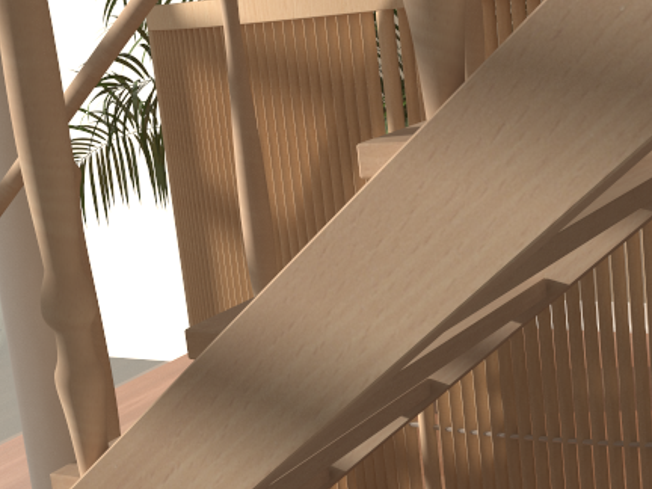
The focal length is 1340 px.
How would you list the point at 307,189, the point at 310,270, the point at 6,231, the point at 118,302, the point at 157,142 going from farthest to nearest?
the point at 118,302 → the point at 157,142 → the point at 6,231 → the point at 307,189 → the point at 310,270

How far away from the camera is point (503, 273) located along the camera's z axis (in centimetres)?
102

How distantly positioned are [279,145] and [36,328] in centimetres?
86

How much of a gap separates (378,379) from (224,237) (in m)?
1.61

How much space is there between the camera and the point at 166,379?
5869mm

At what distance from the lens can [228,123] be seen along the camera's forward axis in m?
2.55

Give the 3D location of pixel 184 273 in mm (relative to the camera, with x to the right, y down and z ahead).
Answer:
(-310, 65, 2919)

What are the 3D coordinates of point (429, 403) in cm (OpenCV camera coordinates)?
(17, 26, 217)

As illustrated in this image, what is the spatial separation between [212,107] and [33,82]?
54.4 inches

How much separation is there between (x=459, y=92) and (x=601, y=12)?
0.12 metres

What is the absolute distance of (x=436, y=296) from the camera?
103cm

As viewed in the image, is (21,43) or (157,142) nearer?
(21,43)

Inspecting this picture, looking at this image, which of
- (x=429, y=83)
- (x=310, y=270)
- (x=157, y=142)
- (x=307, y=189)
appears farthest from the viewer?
(x=157, y=142)

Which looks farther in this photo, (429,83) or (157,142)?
(157,142)

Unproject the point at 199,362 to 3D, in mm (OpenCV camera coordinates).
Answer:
(-111, 104, 1168)

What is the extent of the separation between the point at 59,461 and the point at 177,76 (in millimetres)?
959

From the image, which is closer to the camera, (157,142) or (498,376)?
(498,376)

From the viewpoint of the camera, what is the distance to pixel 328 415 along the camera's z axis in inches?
43.7

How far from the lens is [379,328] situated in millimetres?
1063

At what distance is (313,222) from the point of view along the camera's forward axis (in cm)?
244

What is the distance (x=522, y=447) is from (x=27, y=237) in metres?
1.24

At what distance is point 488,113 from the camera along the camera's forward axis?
97cm

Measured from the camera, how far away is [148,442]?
1.22 meters
